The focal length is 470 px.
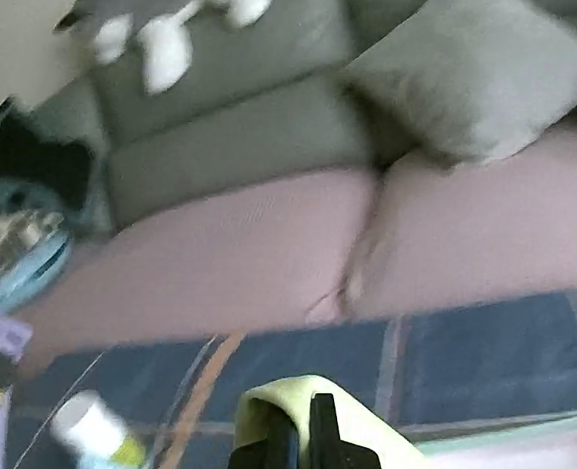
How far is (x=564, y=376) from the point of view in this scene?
33.0 cm

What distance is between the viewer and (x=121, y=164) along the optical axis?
4.220 ft

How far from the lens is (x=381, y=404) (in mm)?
387

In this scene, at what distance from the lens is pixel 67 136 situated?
1.349 meters

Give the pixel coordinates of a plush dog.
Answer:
[165,1]

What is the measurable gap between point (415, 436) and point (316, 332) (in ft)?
0.655

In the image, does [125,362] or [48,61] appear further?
[48,61]

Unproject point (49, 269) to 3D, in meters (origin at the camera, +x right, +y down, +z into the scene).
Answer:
(-0.612, 0.079, 1.086)

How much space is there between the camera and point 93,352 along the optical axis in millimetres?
667

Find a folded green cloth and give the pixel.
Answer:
(387, 450)

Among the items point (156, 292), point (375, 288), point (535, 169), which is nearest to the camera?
point (375, 288)

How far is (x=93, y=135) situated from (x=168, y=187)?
0.380 meters

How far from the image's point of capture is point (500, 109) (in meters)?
0.715

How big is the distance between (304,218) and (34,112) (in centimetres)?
114.6

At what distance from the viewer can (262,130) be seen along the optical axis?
1.094m

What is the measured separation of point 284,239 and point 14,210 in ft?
2.625

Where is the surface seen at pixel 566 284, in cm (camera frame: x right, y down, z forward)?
(29.9, 4.7, 43.7)

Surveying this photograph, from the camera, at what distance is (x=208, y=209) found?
41.77 inches

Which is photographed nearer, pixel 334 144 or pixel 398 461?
pixel 398 461
